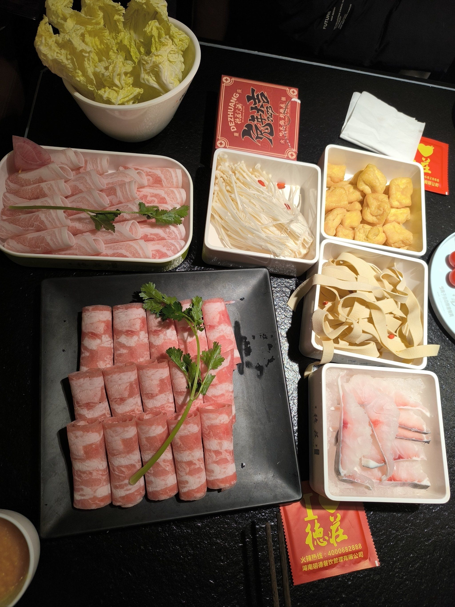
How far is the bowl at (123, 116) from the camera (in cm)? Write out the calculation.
Edges: (83, 111), (199, 44)
Actual span ≈ 17.5 cm
Apparent span = √((199 − 83)² + (111 − 44)²) = 134 px
Focal length ≈ 400 px
Depth = focal length × actual span ÷ apparent span = 400 × 17.5 ÷ 134 = 52.2 cm
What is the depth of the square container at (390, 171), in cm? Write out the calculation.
Edges: (372, 152), (372, 248)
Actual span ≈ 13.2 cm
Apparent span = 248 − 152 = 96 px
Depth = focal length × actual span ÷ apparent span = 400 × 13.2 ÷ 96 = 55.0 cm
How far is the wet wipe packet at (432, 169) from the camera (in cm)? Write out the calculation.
Edges: (431, 139), (431, 191)
Actual span ≈ 8.2 cm
Apparent span = 191 − 139 = 52 px
Depth = focal length × actual span ÷ apparent span = 400 × 8.2 ÷ 52 = 63.1 cm
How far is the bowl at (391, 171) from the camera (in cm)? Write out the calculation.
Edges: (372, 152), (372, 248)
Actual span ≈ 13.2 cm
Apparent span = 248 − 152 = 96 px
Depth = focal length × actual span ÷ apparent span = 400 × 13.2 ÷ 96 = 55.0 cm
